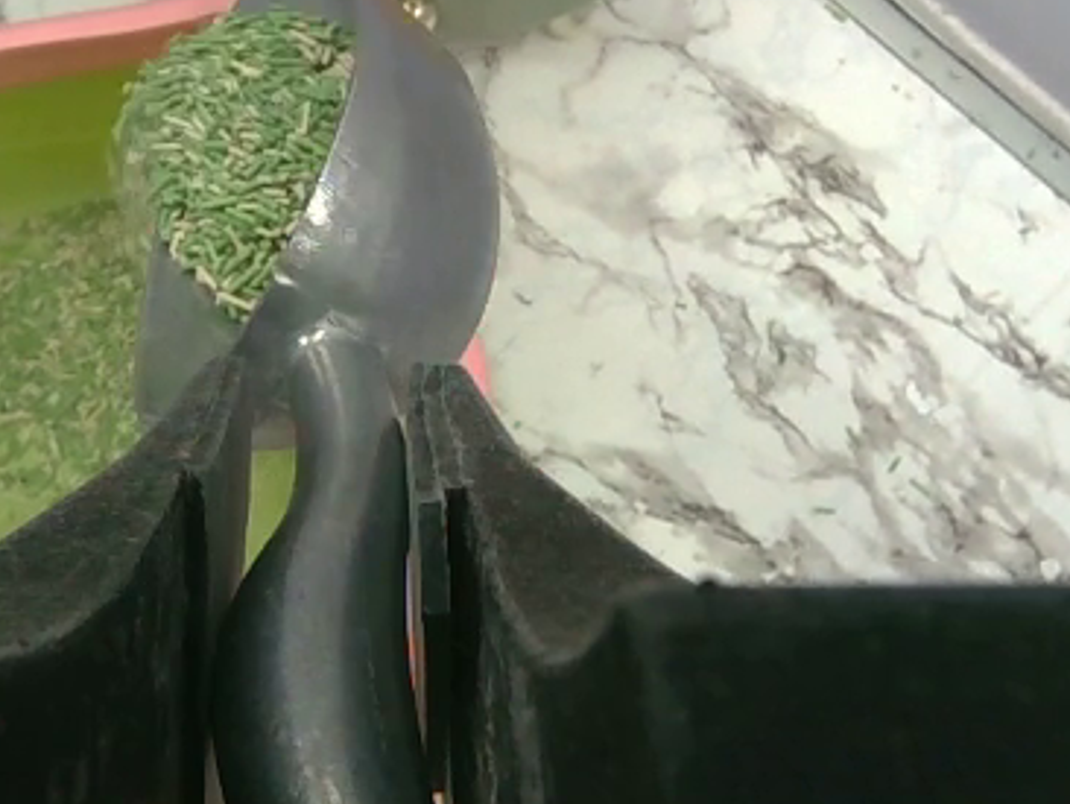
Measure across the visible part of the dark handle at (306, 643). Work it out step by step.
Real size: about 1.8 cm
Edge pixels: (217, 655), (406, 630)
Size in the image = sqrt((406 - 217)^2 + (655 - 630)^2) = 191 px
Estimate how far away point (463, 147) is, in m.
0.178
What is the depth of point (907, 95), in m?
0.569
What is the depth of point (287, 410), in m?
0.152
